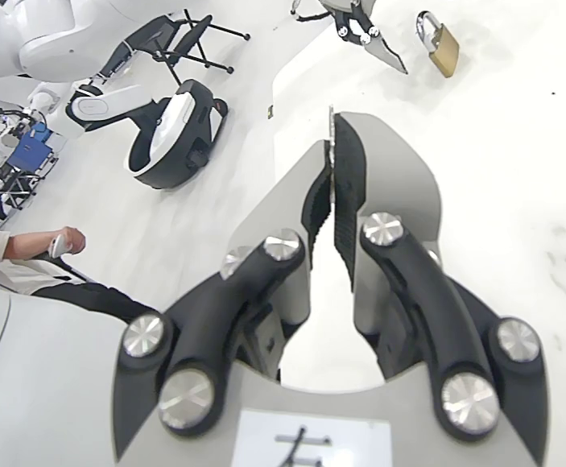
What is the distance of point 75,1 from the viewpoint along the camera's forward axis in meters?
0.434

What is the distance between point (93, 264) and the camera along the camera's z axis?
3.177 m

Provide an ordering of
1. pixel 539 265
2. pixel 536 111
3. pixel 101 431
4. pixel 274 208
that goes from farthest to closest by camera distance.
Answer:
pixel 101 431, pixel 536 111, pixel 539 265, pixel 274 208

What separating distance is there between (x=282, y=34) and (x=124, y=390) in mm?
3177

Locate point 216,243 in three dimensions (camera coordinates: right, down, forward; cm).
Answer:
(-32.9, 4.9, 206.7)

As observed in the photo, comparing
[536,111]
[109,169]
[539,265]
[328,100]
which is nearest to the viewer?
[539,265]

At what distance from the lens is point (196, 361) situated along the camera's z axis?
7.3 cm

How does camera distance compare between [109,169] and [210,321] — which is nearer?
[210,321]

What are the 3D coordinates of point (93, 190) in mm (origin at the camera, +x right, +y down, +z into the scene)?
(-1935, -433, 4100)

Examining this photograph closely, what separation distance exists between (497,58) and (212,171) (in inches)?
92.37

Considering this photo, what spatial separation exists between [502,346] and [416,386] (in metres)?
0.018

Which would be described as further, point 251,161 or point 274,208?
point 251,161

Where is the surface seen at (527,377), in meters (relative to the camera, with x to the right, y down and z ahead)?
(0.042, 0.024, 0.069)

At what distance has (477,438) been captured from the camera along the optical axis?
61 mm

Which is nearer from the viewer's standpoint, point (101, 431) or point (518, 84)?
point (518, 84)

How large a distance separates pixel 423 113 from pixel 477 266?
160mm

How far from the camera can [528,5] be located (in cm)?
30.1

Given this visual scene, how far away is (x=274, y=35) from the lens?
2.964m

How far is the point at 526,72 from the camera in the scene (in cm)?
27.6

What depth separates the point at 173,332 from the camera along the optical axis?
79mm

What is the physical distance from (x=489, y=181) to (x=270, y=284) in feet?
0.779

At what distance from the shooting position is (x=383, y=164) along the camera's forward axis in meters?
0.098

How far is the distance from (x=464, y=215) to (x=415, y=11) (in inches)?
11.92
